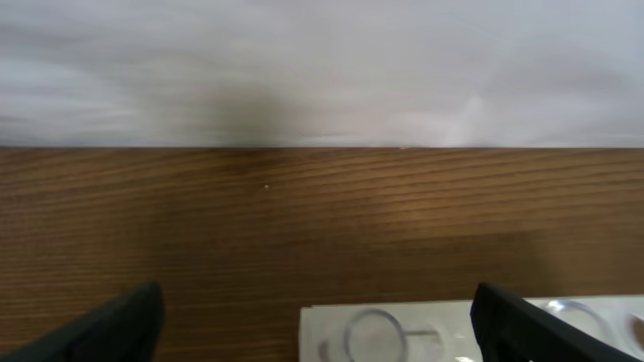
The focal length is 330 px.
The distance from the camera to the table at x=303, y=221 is 240 millimeters.
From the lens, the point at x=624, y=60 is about 210 millimeters away.
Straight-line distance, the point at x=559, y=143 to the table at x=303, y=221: 235 millimeters.
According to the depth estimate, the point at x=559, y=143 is 282 millimeters from the camera.
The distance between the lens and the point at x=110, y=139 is 259 millimeters.
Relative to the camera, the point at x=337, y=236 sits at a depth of 235 millimeters.
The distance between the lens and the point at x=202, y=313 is 205 millimeters.
